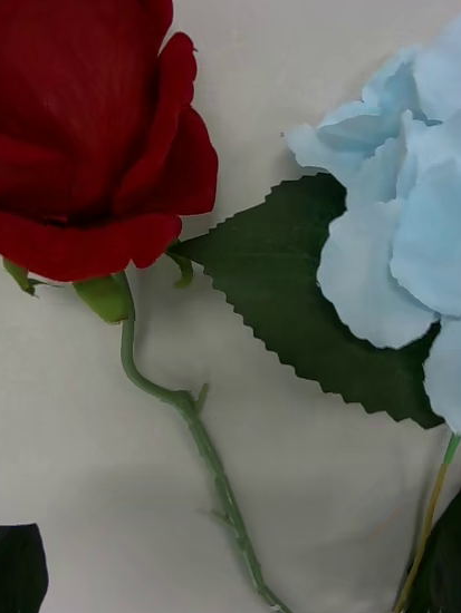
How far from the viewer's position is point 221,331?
16.7cm

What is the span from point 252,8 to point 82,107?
0.09m

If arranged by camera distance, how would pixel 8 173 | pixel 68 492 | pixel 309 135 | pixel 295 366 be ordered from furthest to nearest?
1. pixel 68 492
2. pixel 309 135
3. pixel 295 366
4. pixel 8 173

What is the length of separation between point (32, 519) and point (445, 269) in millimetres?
176

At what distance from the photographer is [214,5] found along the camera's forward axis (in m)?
0.14

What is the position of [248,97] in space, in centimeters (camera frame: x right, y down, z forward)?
(0.6, -7.0, 14.8)

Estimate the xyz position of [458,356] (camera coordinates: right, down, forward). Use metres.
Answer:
(0.052, 0.011, 0.098)

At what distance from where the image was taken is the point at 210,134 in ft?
0.49

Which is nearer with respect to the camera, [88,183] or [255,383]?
[88,183]

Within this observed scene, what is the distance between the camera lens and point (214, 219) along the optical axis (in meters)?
0.16

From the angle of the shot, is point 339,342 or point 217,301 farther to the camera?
point 217,301

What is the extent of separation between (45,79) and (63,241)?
0.03m

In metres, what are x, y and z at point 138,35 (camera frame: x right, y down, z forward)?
(-0.020, -0.059, 0.097)

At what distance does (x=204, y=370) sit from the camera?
170 millimetres

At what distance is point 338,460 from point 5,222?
0.16 meters

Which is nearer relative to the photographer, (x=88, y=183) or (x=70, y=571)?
(x=88, y=183)

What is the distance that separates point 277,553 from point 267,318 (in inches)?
5.61

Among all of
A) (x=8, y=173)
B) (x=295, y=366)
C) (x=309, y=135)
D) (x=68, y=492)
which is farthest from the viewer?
(x=68, y=492)

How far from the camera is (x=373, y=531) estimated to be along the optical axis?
0.675ft

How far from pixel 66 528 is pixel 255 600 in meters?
0.10

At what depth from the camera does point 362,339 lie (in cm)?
10.5

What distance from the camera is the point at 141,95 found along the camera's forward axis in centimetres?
9.9

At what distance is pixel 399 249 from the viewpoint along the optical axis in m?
0.10
